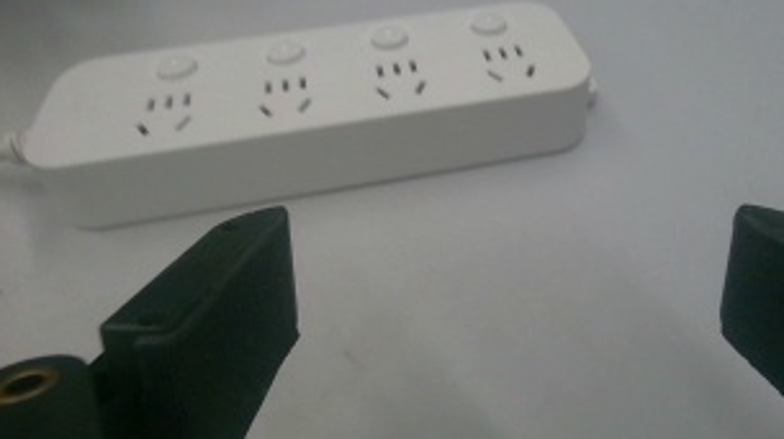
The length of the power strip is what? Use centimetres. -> Looks like 19.9 cm.
